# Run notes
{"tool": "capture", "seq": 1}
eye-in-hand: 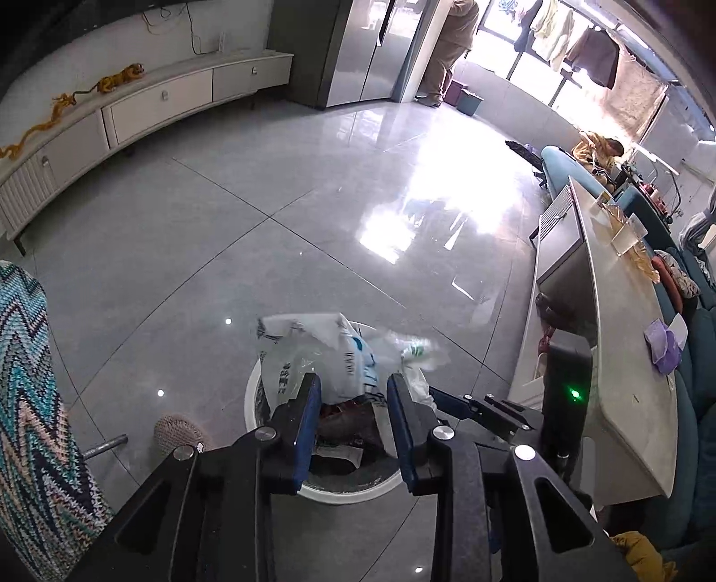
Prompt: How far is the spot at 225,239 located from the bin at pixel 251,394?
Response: 0.59m

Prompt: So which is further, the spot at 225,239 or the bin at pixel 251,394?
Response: the spot at 225,239

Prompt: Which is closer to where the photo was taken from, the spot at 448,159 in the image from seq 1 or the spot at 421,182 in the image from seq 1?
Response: the spot at 421,182 in the image from seq 1

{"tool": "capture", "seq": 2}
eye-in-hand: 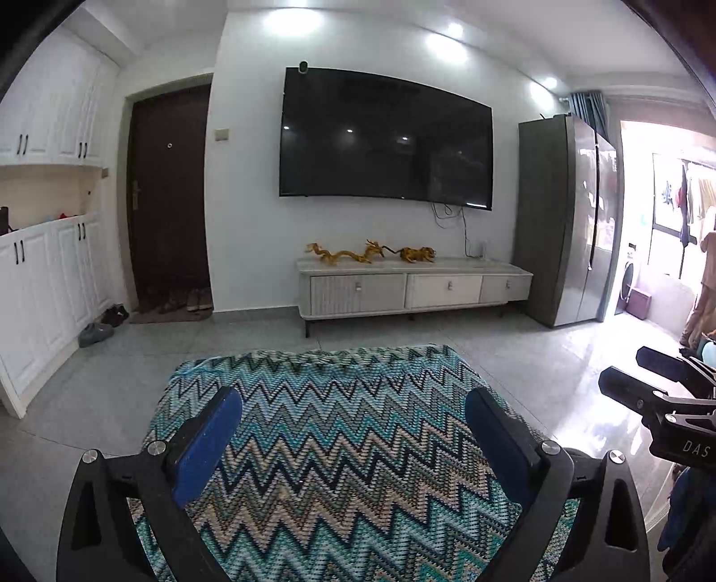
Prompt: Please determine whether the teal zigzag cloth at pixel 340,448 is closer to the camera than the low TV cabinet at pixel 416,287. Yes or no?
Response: yes

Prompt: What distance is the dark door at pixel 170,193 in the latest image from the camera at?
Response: 1.82m

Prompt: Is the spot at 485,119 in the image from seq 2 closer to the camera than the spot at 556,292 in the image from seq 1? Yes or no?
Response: no

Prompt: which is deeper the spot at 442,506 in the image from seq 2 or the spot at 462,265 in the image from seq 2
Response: the spot at 462,265 in the image from seq 2

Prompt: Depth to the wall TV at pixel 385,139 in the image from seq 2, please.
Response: 1.49m

